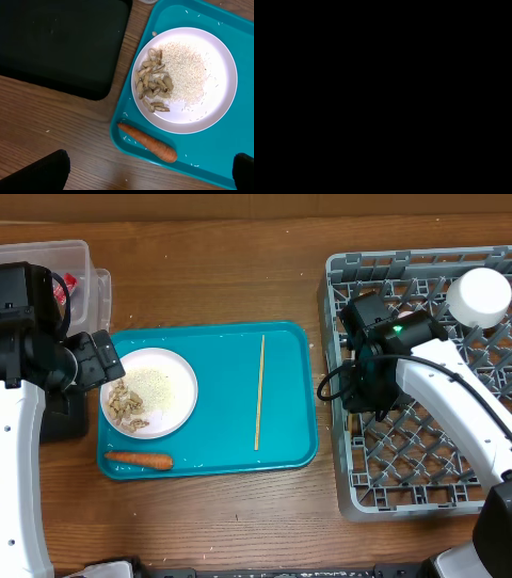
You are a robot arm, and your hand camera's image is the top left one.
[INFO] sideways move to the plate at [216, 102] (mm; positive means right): +121
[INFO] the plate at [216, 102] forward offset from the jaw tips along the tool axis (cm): 22.0
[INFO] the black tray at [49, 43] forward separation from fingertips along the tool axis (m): 0.251
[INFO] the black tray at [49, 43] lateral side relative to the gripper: left
